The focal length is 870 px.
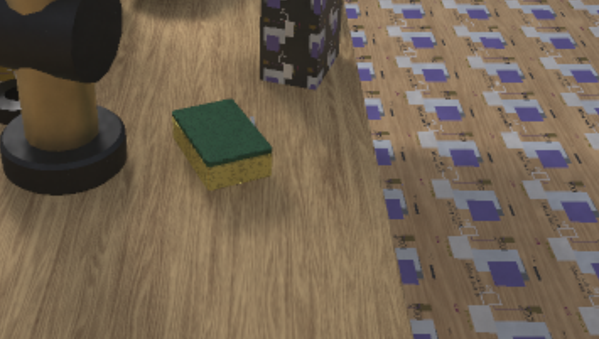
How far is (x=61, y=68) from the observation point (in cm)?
72.6

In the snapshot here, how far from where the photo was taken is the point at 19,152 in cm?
79.0

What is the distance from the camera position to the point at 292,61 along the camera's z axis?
964 millimetres

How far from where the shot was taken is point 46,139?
787mm

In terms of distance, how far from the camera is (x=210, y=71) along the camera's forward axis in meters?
1.004

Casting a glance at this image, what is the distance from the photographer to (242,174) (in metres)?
0.817

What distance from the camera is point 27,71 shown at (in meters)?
0.751

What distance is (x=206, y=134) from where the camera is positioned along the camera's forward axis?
2.729 ft

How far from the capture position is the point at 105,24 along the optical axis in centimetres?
75.7
